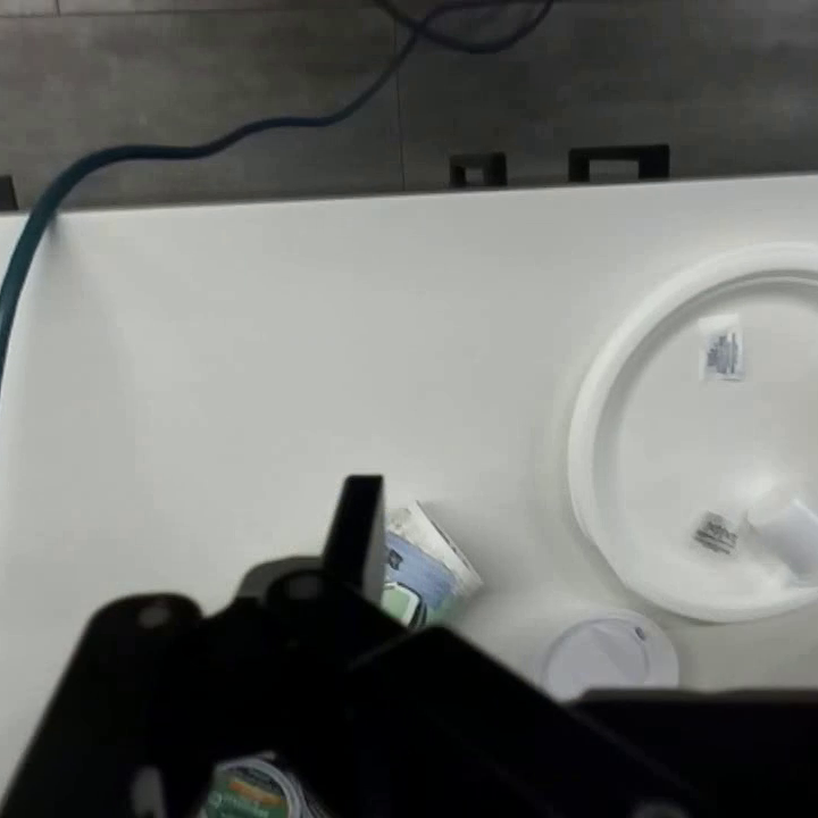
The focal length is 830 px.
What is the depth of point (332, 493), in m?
0.470
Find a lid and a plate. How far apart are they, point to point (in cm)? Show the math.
Lid: pixel (609, 658), depth ≈ 51.1 cm
Plate: pixel (796, 398), depth ≈ 48.7 cm
Offset across the image ≈ 19.1 cm
Depth offset = 51.1 - 48.7 = 2.4 cm
Distance = √(offset across the image² + depth offset²) = √(19.1² + 2.4²) = 19.3 cm
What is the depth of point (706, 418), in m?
0.483
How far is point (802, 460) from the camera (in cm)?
49.9
